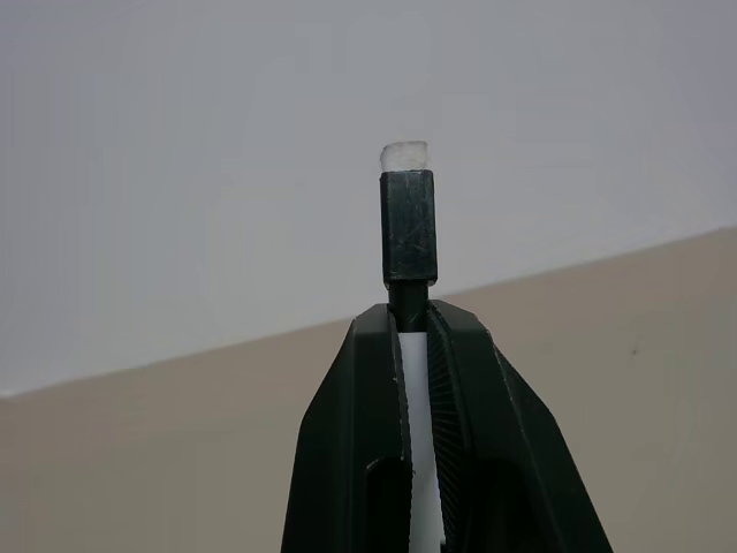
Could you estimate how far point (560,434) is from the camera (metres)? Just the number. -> 0.064
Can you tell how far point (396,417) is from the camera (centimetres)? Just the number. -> 6.2
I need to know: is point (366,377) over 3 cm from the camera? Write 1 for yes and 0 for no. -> 1
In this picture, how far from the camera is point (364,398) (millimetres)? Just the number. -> 65
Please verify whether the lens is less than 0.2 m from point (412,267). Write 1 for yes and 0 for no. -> 1
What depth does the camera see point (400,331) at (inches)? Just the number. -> 3.8
